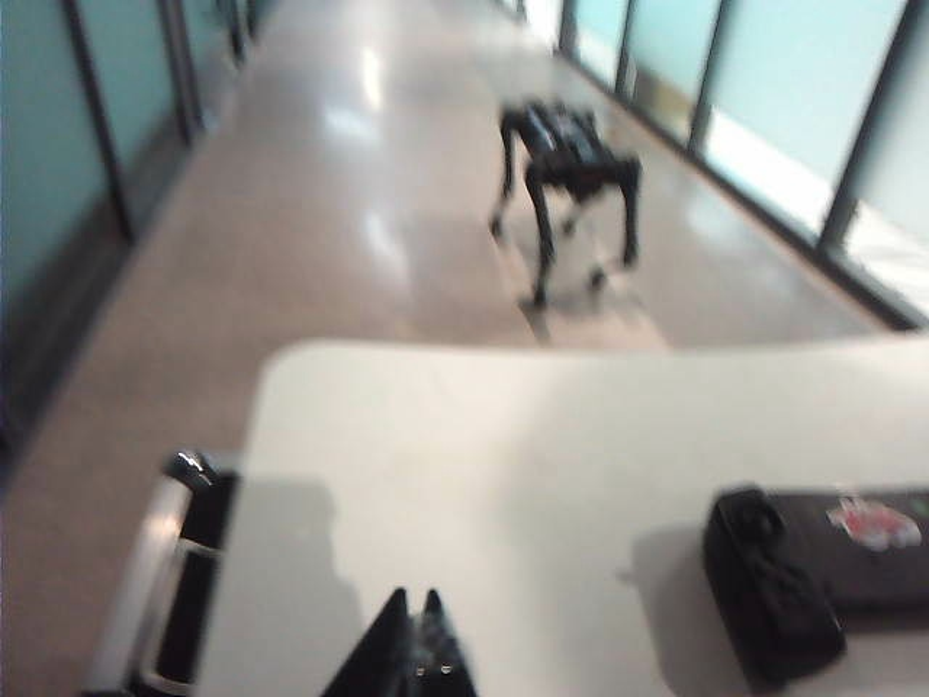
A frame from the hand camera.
What direction, left or right, puts the gripper in line with the reddish sticker?
=> right
